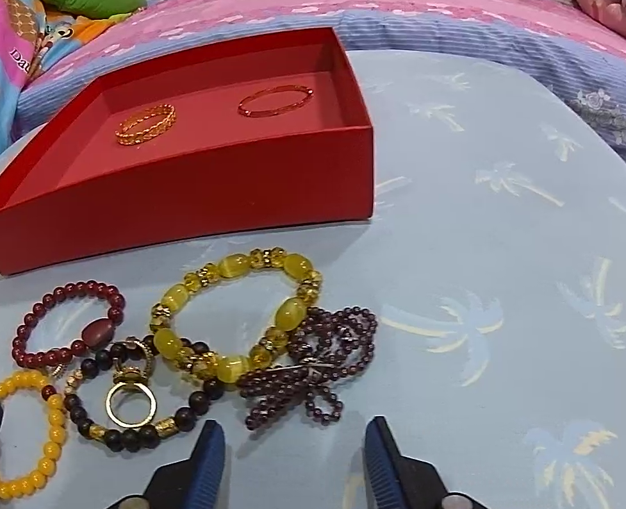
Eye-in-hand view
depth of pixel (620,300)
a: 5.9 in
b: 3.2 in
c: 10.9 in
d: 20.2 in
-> a
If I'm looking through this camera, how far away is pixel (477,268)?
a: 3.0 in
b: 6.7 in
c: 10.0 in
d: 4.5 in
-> b
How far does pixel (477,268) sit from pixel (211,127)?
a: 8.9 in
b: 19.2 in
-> a
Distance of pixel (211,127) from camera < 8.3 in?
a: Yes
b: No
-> b
